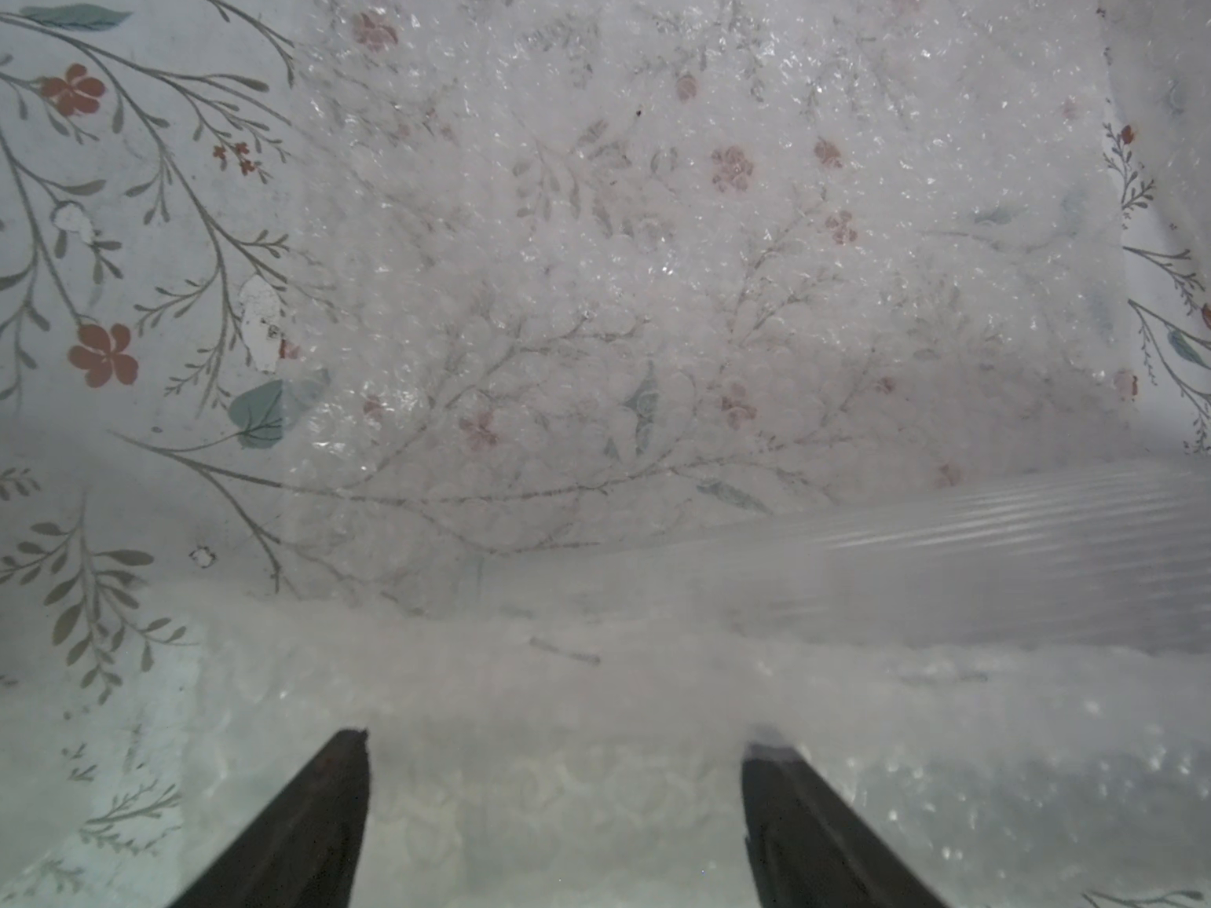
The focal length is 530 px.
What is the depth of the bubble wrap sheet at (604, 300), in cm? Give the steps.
Physical size ≈ 29.6 cm
Opposite edges: (316, 300), (1118, 300)
Size in pixels = 1118 - 316 = 802 px
Distance = focal length * physical size / size in pixels = 530 * 29.6 / 802 = 19.6 cm
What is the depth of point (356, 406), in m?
0.163
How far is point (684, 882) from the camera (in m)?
0.159
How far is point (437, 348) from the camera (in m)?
0.168
